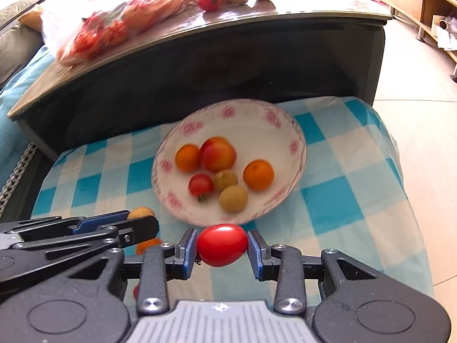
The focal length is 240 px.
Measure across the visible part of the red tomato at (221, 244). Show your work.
Actual size ≈ 2.5 cm
Edges: (219, 224), (225, 266)
Size in pixels = √((225 − 219)² + (266 − 224)²) = 42 px
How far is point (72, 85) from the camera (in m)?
0.276
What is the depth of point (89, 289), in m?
0.057
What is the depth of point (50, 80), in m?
0.295
